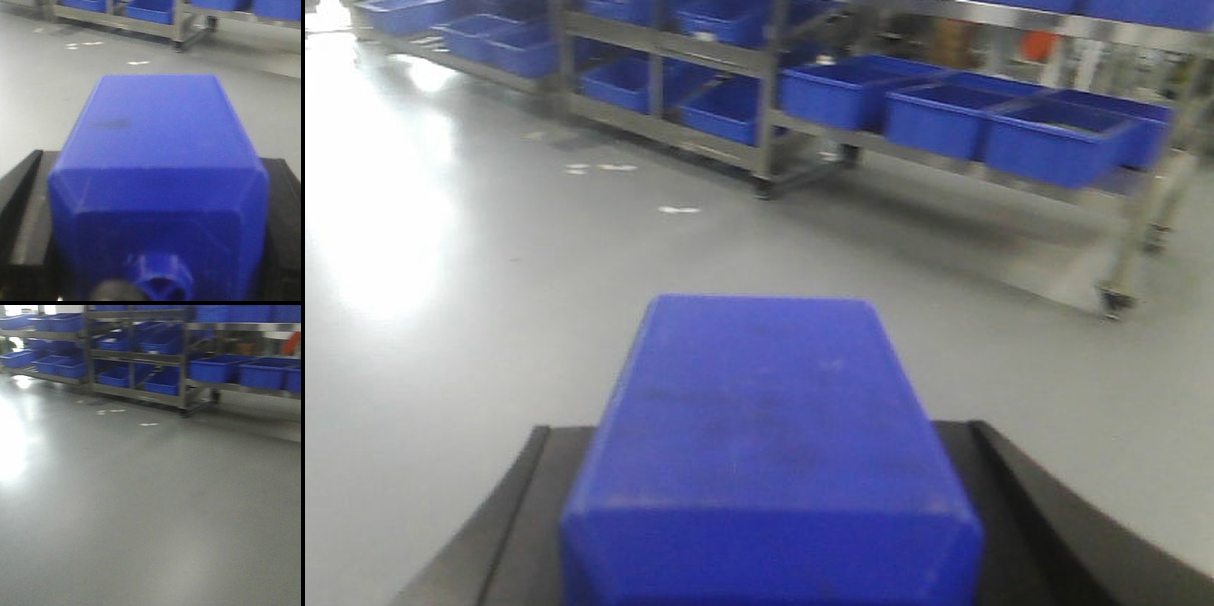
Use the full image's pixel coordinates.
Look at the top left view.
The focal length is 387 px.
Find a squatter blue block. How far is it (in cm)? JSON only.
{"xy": [156, 122], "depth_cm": 9.9}
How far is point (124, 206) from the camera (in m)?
0.08
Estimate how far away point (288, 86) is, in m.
2.51
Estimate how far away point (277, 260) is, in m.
0.08
